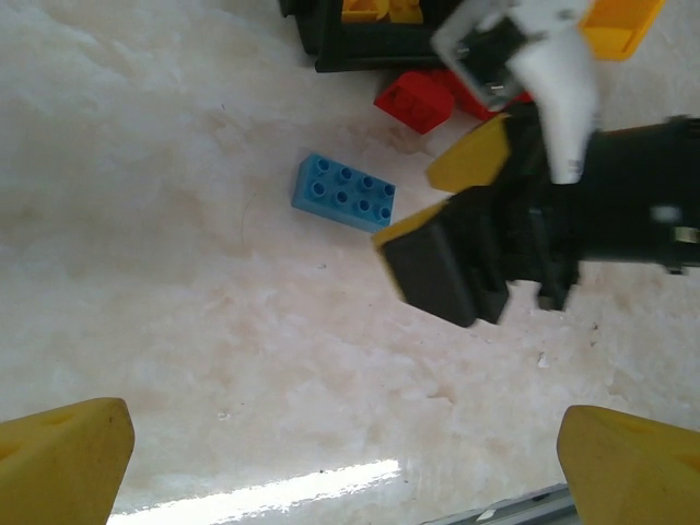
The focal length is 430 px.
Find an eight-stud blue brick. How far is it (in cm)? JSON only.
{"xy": [336, 191], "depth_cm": 26.7}
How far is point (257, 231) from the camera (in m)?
0.27
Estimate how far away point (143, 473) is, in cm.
22.0
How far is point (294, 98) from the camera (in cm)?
28.8
